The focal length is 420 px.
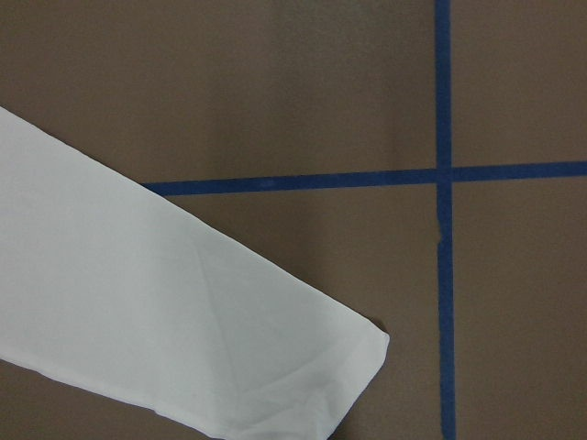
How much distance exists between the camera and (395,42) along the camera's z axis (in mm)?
288

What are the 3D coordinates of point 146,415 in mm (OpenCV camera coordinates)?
(-116, 154, 331)

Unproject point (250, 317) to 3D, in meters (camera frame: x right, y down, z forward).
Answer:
(-0.032, 0.073, 0.312)

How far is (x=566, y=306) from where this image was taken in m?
0.291

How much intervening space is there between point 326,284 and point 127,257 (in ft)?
0.492

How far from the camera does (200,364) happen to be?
0.319 m

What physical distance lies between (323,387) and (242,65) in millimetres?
240

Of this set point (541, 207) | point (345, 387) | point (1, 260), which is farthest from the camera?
point (1, 260)

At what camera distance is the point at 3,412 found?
0.343m

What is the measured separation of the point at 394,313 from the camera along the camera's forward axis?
0.996ft

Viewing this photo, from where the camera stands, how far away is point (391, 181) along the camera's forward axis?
0.296m

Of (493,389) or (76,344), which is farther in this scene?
(76,344)

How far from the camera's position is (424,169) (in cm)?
29.3

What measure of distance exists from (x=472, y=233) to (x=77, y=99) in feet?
0.993

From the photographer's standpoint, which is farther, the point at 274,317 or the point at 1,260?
the point at 1,260

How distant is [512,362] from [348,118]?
20.6cm

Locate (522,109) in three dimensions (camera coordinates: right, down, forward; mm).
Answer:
(152, -73, 283)

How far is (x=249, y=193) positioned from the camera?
30.7 cm

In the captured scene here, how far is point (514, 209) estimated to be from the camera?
289 millimetres

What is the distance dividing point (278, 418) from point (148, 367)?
0.106m

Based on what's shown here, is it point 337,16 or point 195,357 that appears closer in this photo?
point 337,16

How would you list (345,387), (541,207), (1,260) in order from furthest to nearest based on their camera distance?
1. (1,260)
2. (345,387)
3. (541,207)

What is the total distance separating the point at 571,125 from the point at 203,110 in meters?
0.252
